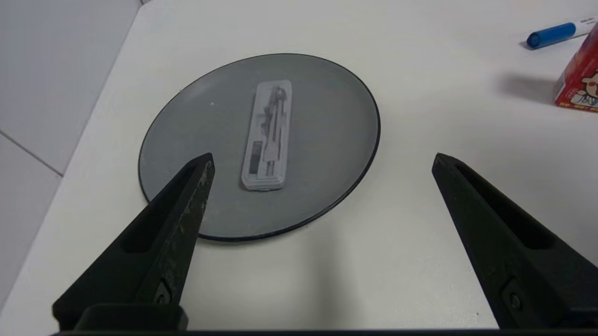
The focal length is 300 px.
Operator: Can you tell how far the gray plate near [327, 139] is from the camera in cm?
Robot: 27.4
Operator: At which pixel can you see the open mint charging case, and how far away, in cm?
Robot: Open mint charging case not visible.
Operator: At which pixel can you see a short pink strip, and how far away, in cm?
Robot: Can't see any short pink strip.
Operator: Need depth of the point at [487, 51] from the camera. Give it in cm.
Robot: 32.2
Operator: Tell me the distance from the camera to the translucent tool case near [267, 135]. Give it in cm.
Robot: 28.8
